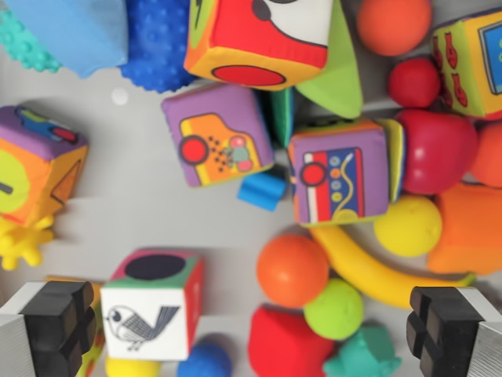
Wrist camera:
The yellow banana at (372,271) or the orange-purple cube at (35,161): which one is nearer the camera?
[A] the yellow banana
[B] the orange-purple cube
B
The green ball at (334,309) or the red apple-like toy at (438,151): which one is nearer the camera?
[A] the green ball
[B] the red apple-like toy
B
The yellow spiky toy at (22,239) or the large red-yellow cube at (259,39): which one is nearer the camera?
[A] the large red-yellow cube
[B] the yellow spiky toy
A
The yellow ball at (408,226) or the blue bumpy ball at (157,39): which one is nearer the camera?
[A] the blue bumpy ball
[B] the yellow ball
A
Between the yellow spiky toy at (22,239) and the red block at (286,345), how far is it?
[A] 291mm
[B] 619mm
A
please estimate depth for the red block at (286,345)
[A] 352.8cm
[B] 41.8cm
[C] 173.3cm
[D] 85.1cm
B
